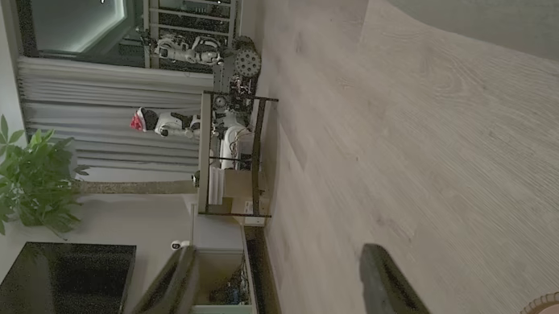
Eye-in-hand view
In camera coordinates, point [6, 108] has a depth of 3654 mm.
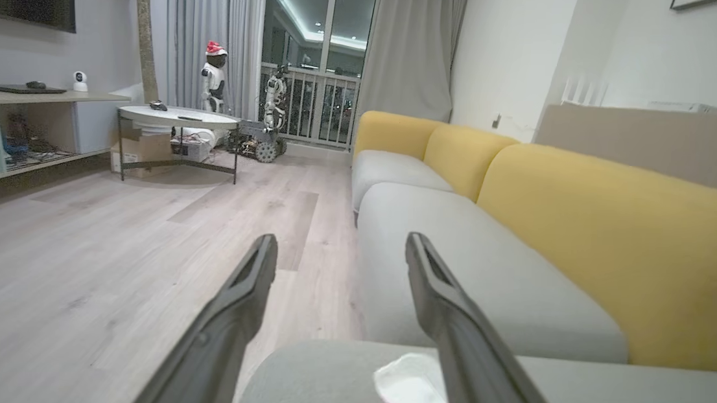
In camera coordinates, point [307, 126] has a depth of 3839 mm.
